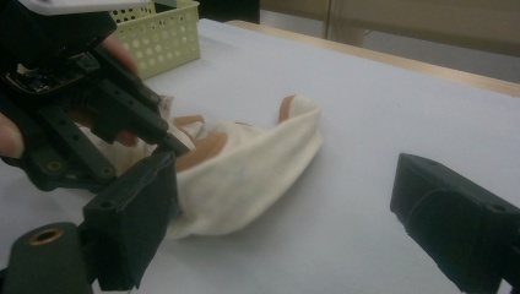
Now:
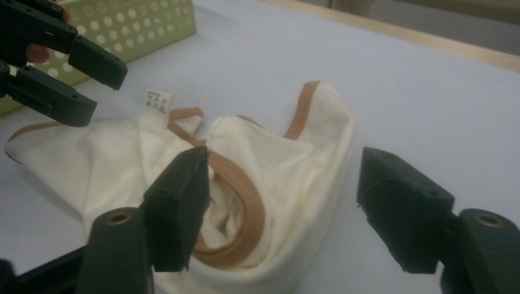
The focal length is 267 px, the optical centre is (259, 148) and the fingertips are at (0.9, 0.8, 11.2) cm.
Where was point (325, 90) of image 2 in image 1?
[299, 100]
